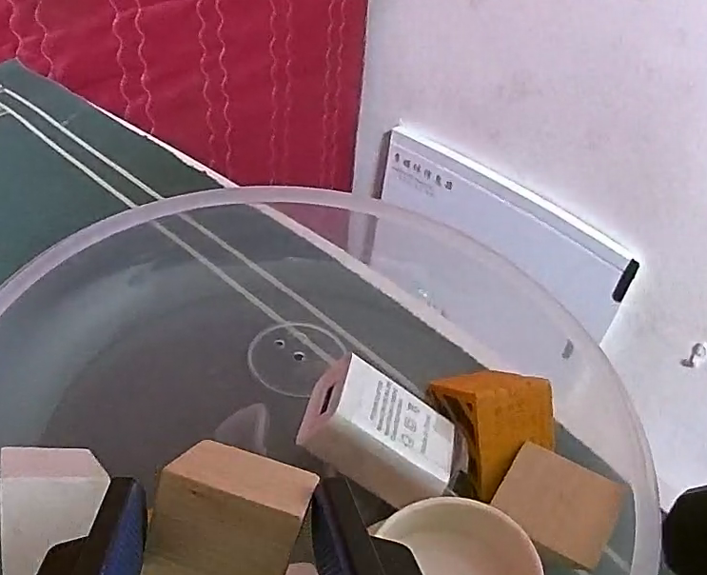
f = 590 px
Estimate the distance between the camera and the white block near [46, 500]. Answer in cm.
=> ~12.6 centimetres
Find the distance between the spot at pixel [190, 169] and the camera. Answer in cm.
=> ~30.7 centimetres
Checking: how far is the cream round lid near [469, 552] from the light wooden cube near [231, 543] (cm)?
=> ~7.2 centimetres
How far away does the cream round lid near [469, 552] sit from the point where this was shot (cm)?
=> ~14.8 centimetres
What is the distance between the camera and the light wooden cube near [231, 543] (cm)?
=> ~10.9 centimetres
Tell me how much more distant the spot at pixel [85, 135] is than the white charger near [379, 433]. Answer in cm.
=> ~16.6 centimetres
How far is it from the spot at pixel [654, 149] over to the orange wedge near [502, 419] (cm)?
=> ~58.9 centimetres
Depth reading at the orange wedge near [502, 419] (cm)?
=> ~18.0 centimetres
